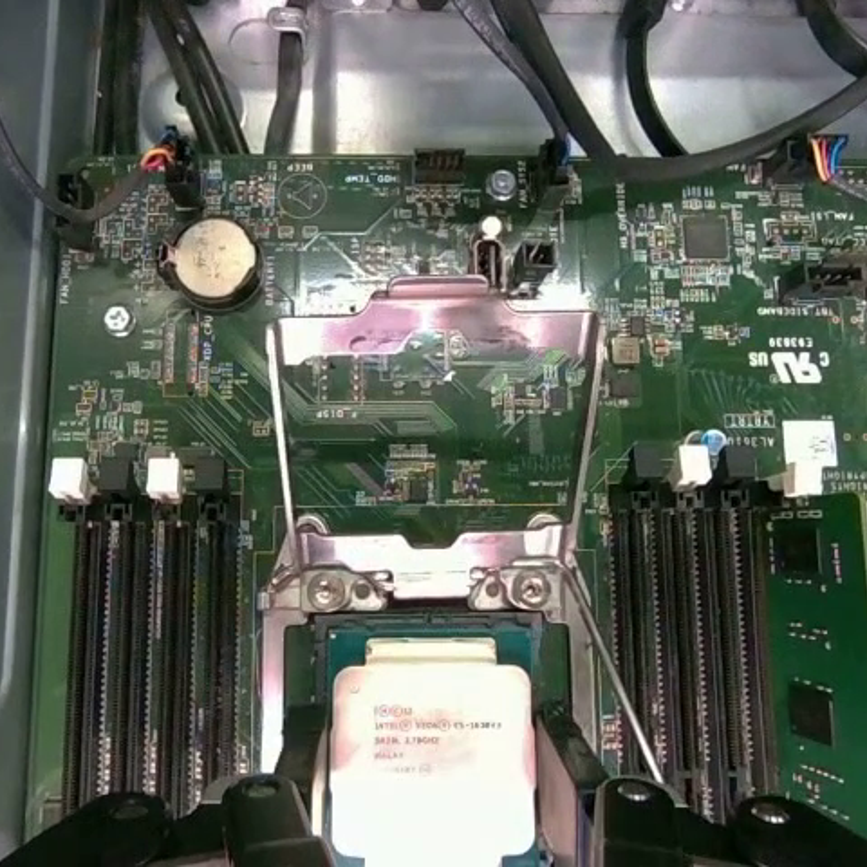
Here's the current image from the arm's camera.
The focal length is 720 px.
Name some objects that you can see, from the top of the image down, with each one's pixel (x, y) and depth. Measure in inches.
1. black cable: [533, 53]; 5.5 in
2. black cable: [291, 53]; 7.9 in
3. black cable: [107, 67]; 7.8 in
4. black cable: [192, 98]; 7.6 in
5. black cable: [221, 105]; 7.6 in
6. silver screw: [503, 185]; 7.1 in
7. cylindrical capacitor: [212, 261]; 6.7 in
8. silver screw: [118, 320]; 6.9 in
9. silver screw: [531, 587]; 6.4 in
10. silver screw: [326, 591]; 6.3 in
11. black memory slot: [83, 716]; 6.2 in
12. silver screw: [636, 792]; 4.1 in
13. silver screw: [766, 811]; 4.1 in

